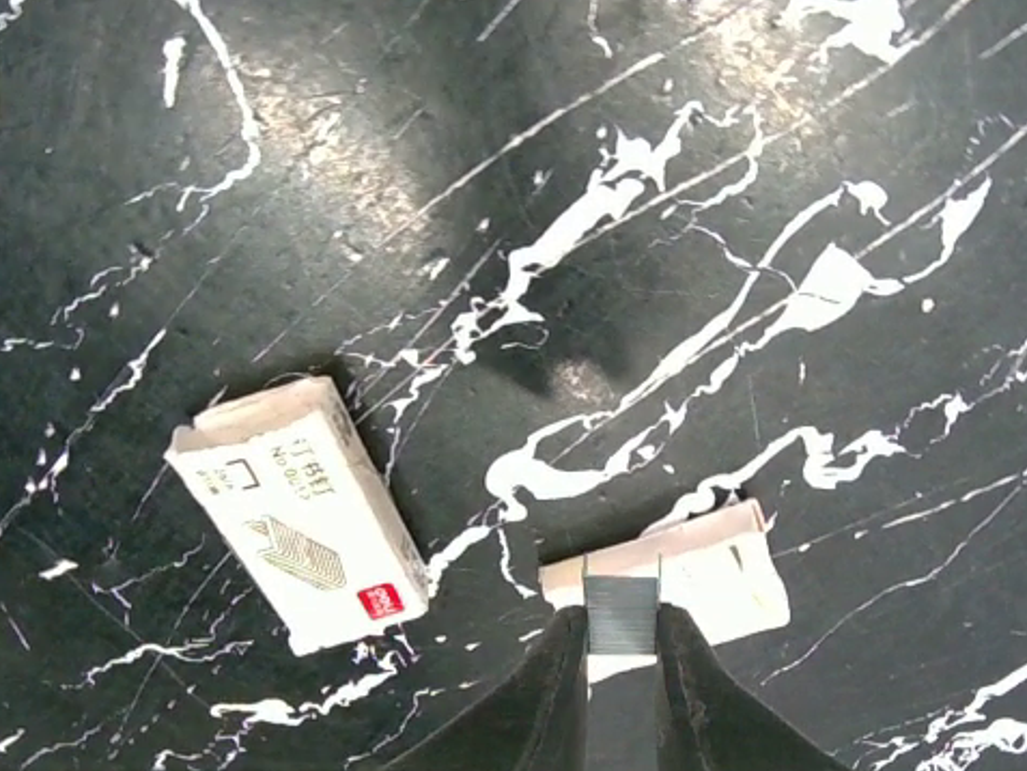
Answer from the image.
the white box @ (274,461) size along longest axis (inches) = 2.2
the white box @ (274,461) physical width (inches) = 1.3
